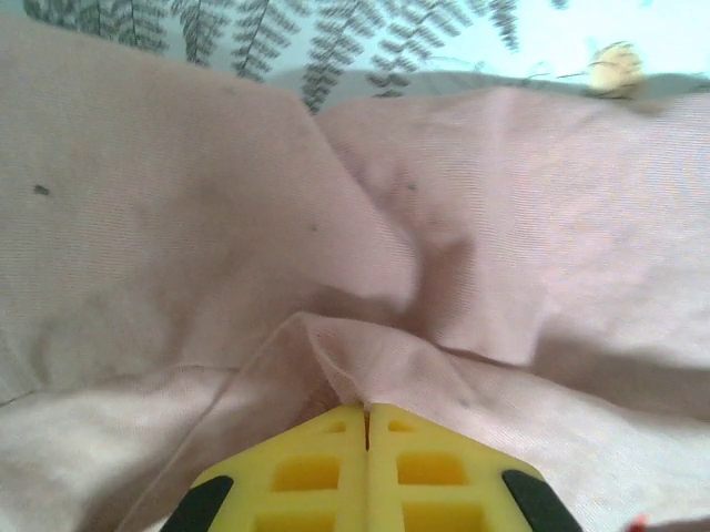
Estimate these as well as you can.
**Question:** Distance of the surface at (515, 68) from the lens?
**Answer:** About 13 centimeters.

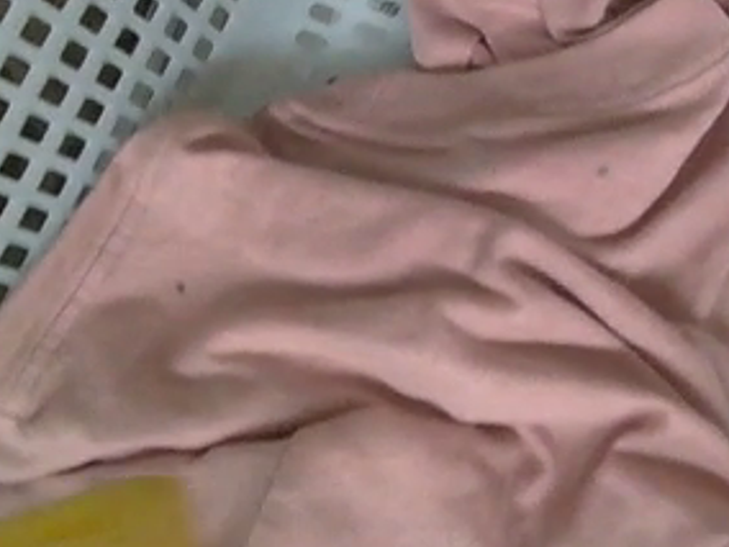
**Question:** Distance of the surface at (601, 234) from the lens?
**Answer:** About 25 centimeters.

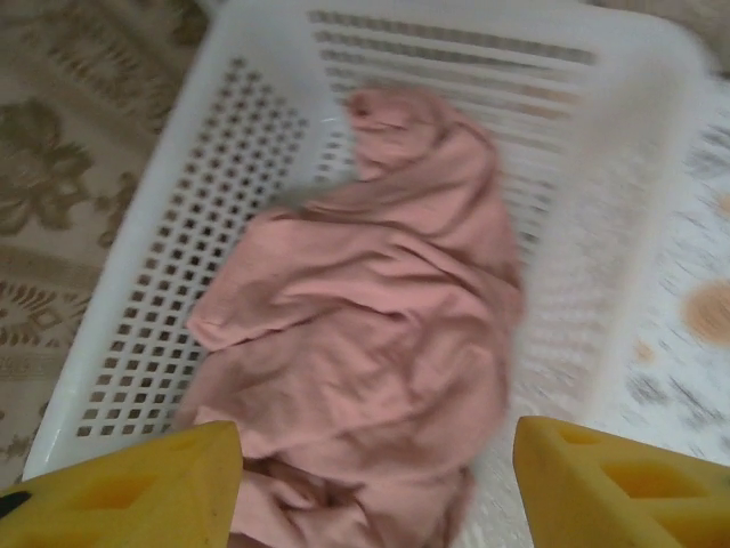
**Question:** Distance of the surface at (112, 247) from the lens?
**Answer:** About 25 centimeters.

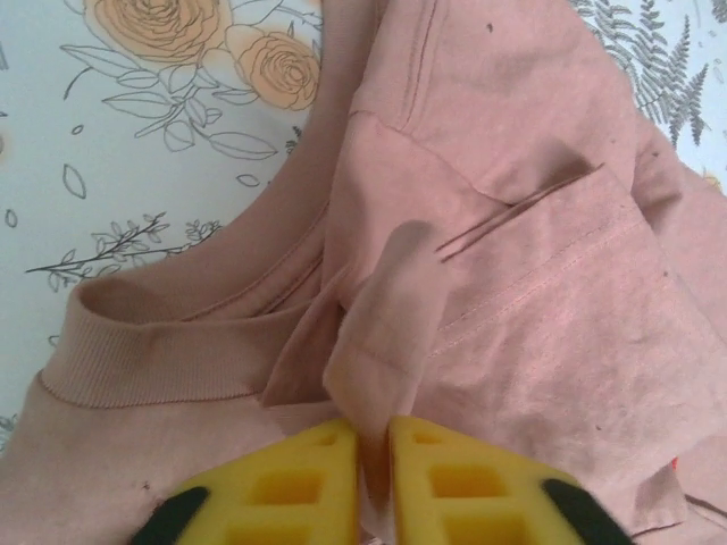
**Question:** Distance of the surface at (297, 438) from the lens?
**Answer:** About 8 centimeters.

